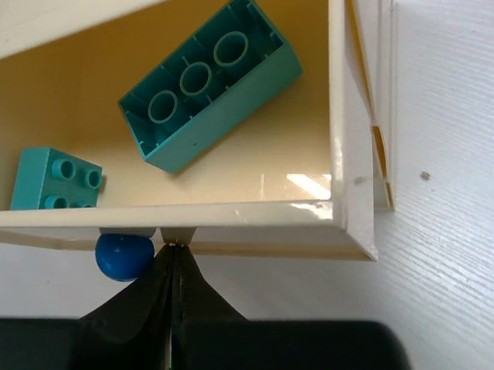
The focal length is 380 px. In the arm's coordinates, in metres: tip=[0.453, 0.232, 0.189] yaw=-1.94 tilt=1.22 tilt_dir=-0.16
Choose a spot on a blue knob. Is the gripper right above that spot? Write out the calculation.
Blue knob: at (125, 255)
Going straight down, the gripper lands at: (290, 288)
Offset right in the picture ≈ -0.008 m
Offset up in the picture ≈ -0.003 m
Picture right, in the arm's axes = (cos(yaw), sin(yaw)) = (cos(-1.94), sin(-1.94)) = (-0.361, -0.933)
Picture up, in the arm's axes = (-sin(yaw), cos(yaw)) = (0.933, -0.361)
Move = offset right * picture right + offset up * picture up = -0.008 * (-0.361, -0.933) + (-0.003) * (0.933, -0.361) = (0.000, 0.009) m
New position = tip + move = (0.453, 0.232) + (0.000, 0.009) = (0.453, 0.241) m
Length of the move = sqrt(0.000^2 + 0.009^2) = 0.009 m
Lined up (within 0.02 m)? 0.009 < 0.02, so yes
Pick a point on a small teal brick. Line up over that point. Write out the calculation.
Small teal brick: at (53, 180)
Going straight down, the gripper lands at: (290, 288)
Offset right in the picture ≈ -0.060 m
Offset up in the picture ≈ 0.038 m
Picture right, in the arm's axes = (cos(yaw), sin(yaw)) = (cos(-1.94), sin(-1.94)) = (-0.361, -0.933)
Picture up, in the arm's axes = (-sin(yaw), cos(yaw)) = (0.933, -0.361)
Move = offset right * picture right + offset up * picture up = -0.060 * (-0.361, -0.933) + 0.038 * (0.933, -0.361) = (0.057, 0.042) m
New position = tip + move = (0.453, 0.232) + (0.057, 0.042) = (0.510, 0.274) m
Length of the move = sqrt(0.057^2 + 0.042^2) = 0.071 m
Already lined up (within 0.02 m)? 0.071 >= 0.02, so no
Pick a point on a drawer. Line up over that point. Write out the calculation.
Drawer: at (25, 105)
Going straight down, the gripper lands at: (290, 288)
Offset right in the picture ≈ -0.084 m
Offset up in the picture ≈ 0.082 m
Picture right, in the arm's axes = (cos(yaw), sin(yaw)) = (cos(-1.94), sin(-1.94)) = (-0.361, -0.933)
Picture up, in the arm's axes = (-sin(yaw), cos(yaw)) = (0.933, -0.361)
Move = offset right * picture right + offset up * picture up = -0.084 * (-0.361, -0.933) + 0.082 * (0.933, -0.361) = (0.107, 0.049) m
New position = tip + move = (0.453, 0.232) + (0.107, 0.049) = (0.560, 0.281) m
Length of the move = sqrt(0.107^2 + 0.049^2) = 0.118 m
Already lined up (within 0.02 m)? 0.118 >= 0.02, so no
